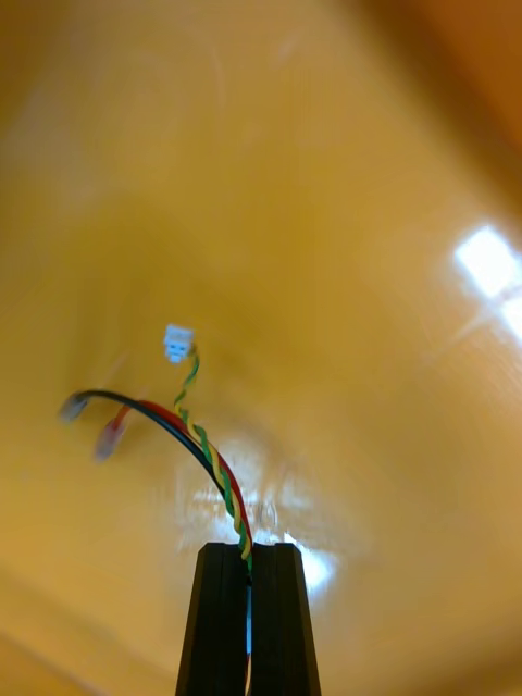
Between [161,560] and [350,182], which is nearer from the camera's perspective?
[350,182]

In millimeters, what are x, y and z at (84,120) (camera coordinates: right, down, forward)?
(-42, -57, 107)

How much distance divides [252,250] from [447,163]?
5.3 cm

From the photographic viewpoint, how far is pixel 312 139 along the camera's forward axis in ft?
0.345

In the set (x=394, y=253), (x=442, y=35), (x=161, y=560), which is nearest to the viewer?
(x=442, y=35)

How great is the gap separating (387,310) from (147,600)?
155mm

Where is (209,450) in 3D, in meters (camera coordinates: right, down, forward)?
(-0.014, 0.034, 0.141)

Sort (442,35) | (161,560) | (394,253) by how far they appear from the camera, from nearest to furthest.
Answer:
(442,35)
(394,253)
(161,560)

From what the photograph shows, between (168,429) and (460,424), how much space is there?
0.093 m

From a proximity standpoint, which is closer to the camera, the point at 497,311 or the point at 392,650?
the point at 497,311

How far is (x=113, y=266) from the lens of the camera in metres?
0.122

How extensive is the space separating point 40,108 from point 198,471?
11.7cm

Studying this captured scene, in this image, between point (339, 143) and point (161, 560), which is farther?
point (161, 560)

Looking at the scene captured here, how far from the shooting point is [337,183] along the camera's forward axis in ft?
0.357

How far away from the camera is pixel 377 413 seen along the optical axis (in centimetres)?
13.5

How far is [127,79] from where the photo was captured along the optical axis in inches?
4.04

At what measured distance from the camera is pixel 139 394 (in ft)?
0.453

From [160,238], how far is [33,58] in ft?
0.167

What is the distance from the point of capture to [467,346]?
0.407ft

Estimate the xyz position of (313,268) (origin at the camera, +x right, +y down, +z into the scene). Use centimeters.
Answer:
(1.7, -2.2, 11.8)

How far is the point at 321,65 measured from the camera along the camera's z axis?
9.9 cm

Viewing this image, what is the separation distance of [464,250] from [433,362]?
0.109 ft

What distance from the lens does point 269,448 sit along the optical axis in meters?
0.143
